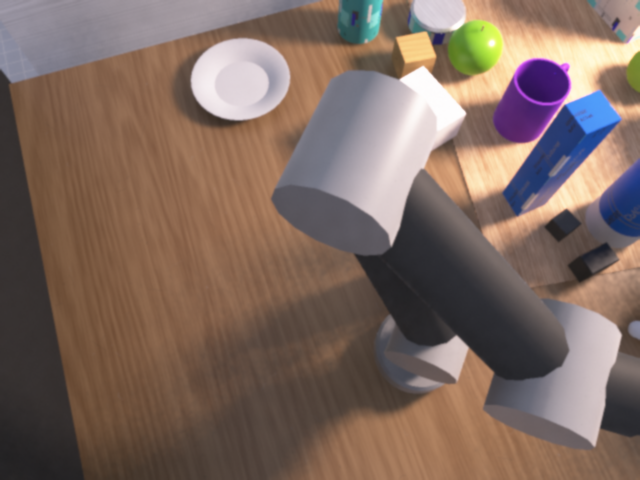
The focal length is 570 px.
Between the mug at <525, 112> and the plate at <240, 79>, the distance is 41 centimetres.
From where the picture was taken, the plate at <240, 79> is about 86 centimetres away.
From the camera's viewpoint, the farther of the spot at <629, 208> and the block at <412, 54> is the block at <412, 54>.
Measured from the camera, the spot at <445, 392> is 70 centimetres away.
